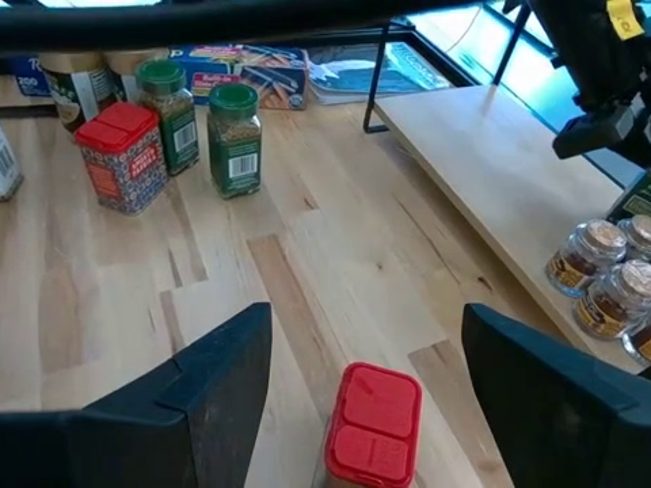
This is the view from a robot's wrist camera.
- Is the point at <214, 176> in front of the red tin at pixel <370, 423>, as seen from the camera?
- no
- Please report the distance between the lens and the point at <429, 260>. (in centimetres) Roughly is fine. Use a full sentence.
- The point at <429, 260> is at a depth of 44 cm.
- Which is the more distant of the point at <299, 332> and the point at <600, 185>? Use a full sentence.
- Out of the point at <299, 332> and the point at <600, 185>, the one further from the camera is the point at <600, 185>.
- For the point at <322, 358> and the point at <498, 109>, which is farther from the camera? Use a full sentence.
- Of the pair the point at <322, 358> and the point at <498, 109>, the one farther out is the point at <498, 109>.
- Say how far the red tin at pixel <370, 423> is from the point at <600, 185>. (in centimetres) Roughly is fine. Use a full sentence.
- Measured in 3D, the distance from the red tin at pixel <370, 423> to the point at <600, 185> is 40 cm.
